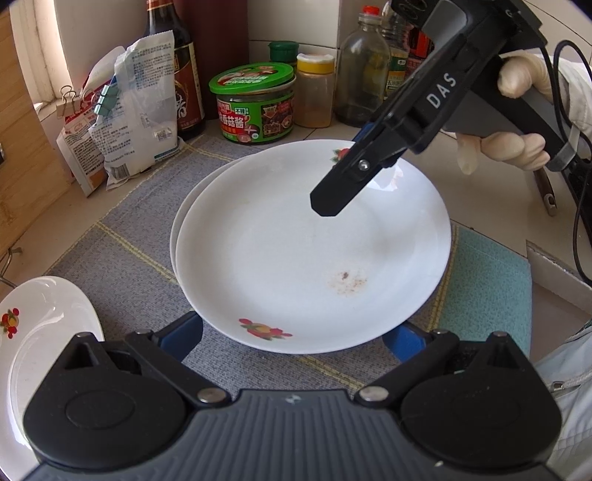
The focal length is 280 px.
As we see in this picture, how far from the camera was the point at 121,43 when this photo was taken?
0.242m

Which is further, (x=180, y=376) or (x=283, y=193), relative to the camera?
(x=283, y=193)

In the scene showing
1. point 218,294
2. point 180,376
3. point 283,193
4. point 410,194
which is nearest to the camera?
point 180,376

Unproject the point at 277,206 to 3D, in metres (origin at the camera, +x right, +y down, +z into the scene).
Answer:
(-0.012, -0.031, 0.210)

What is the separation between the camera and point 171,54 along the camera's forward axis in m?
0.228

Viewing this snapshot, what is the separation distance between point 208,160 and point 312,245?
7.07 inches

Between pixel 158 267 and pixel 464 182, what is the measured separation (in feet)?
1.147

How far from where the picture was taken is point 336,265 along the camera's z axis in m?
0.182

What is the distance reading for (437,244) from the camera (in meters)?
0.141

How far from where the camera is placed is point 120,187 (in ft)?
0.905

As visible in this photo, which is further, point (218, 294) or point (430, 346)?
point (218, 294)

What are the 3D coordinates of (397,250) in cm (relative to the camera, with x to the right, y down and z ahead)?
(6.7, 0.2, 17.0)

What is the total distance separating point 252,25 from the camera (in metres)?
0.323

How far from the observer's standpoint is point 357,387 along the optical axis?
0.514ft

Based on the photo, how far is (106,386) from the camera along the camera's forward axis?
0.054m

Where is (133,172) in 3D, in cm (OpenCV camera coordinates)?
(-18.7, -8.7, 27.7)

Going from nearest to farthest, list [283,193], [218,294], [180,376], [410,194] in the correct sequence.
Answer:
[180,376], [218,294], [410,194], [283,193]

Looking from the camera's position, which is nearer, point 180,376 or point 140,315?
point 180,376

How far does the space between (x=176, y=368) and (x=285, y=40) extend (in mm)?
427

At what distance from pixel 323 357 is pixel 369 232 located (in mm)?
91

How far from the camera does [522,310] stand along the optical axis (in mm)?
181

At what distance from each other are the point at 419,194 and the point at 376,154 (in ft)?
0.253

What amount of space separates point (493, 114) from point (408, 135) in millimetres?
103
